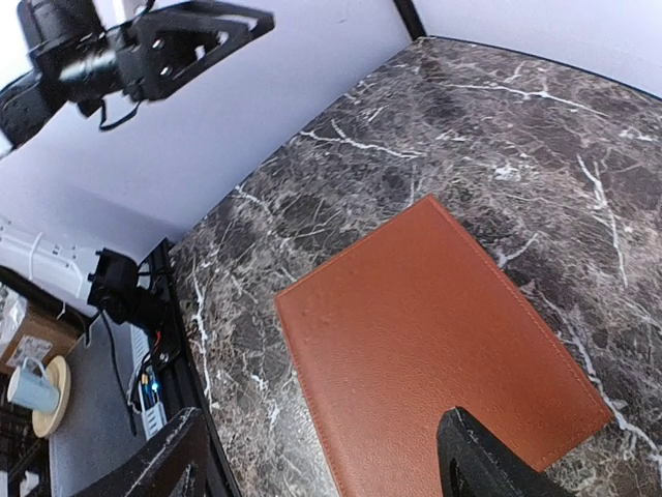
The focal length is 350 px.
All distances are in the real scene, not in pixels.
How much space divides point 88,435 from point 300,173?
0.607 m

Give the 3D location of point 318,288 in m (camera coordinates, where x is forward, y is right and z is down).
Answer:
(0.371, -0.003, 0.041)

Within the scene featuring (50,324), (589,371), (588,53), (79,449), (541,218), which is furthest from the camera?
(50,324)

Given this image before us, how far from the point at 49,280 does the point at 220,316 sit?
259mm

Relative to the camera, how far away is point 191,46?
0.762ft

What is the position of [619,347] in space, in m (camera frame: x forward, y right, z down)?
(0.215, 0.248, 0.082)

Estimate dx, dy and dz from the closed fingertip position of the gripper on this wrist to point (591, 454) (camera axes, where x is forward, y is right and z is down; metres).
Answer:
(0.092, 0.207, 0.105)

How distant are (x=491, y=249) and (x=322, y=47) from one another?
21.04 inches

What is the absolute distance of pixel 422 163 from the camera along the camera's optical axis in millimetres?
445

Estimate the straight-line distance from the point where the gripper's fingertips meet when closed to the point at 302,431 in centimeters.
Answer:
26.6

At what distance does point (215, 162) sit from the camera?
0.666m

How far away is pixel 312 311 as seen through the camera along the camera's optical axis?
357 millimetres

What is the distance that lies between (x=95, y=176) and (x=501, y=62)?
744 millimetres

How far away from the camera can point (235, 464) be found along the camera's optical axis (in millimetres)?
337

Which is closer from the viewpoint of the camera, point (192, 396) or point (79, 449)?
point (192, 396)

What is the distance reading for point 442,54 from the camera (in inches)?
22.57

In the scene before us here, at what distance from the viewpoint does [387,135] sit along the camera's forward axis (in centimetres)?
51.7

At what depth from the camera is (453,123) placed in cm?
45.7

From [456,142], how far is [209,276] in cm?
41.8

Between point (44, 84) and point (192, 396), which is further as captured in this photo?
point (192, 396)

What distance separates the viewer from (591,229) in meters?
0.280

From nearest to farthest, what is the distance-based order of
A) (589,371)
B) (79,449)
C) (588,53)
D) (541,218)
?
(589,371), (541,218), (588,53), (79,449)

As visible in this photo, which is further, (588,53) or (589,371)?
(588,53)

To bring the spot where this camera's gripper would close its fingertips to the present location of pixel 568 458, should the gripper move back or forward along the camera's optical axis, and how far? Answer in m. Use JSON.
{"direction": "forward", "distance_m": 0.102}

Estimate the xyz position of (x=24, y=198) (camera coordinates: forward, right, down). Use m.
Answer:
(0.501, -0.560, -0.096)

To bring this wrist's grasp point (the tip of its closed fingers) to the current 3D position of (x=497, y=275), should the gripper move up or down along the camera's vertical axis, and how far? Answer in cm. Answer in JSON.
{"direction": "up", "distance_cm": 2.9}

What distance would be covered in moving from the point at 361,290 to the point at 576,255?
0.710ft
